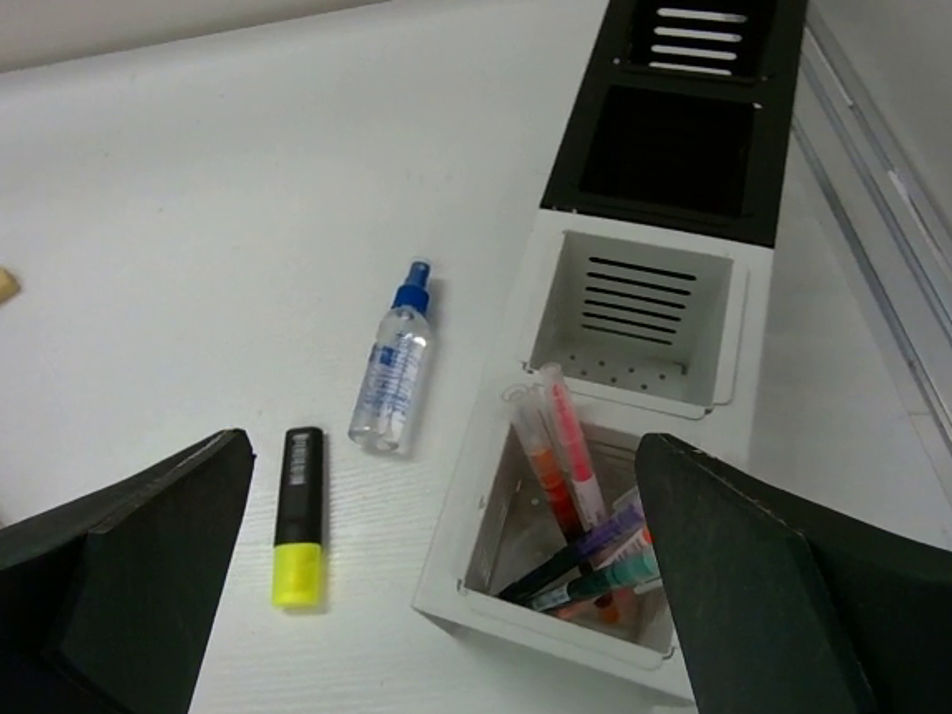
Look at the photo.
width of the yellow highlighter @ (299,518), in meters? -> Around 0.025 m, I'd say.
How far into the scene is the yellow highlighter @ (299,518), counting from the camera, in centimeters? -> 37.2 cm.
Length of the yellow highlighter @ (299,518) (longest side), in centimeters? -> Around 10.4 cm, longest side.
